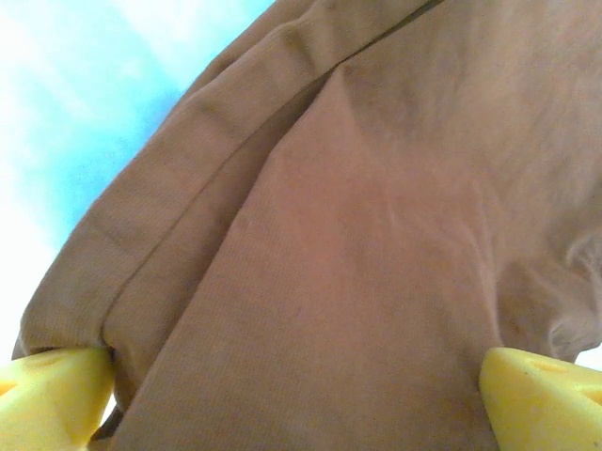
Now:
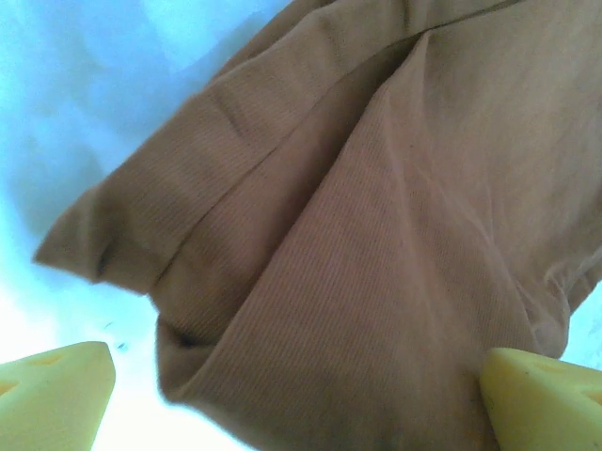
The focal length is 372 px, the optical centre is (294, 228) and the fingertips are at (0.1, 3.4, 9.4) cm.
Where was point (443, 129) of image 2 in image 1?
[391, 146]
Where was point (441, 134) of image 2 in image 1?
[391, 152]
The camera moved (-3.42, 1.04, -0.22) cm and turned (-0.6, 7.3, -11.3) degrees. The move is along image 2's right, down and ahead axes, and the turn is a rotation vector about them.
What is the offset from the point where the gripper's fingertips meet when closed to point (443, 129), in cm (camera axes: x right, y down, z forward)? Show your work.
Same point in image 1: (391, 146)
Lens distortion: small
Corrected for the turn = (391, 146) rotated by (0.6, -7.3, 11.3) degrees = (356, 160)
Shift in x = 356 − 443 = -87 px
Pixels from centre = 356 − 294 = 62 px
Depth = (focal length × move right − pixels from centre × move ahead) / shift = (372 × (-3.42) − 62 × (-0.22)) / (-87) = (-1272.24 − (-13.64)) / (-87) = -1258.6 / (-87) = 14.5 cm
Right of the camera = (x − centre x) × depth / focal length = (443 − 294) × 14.5 / 372 = 5.8 cm
Down from the camera = (y − centre y) × depth / focal length = (129 − 228) × 14.5 / 372 = -3.9 cm
From the fingertips = (right, down, depth) − fingertips = (5.8, -3.9, 14.5) − (0.1, 3.4, 9.4) = (5.7, -7.3, 5.1) cm
Would the fingertips close on that exact spot? no
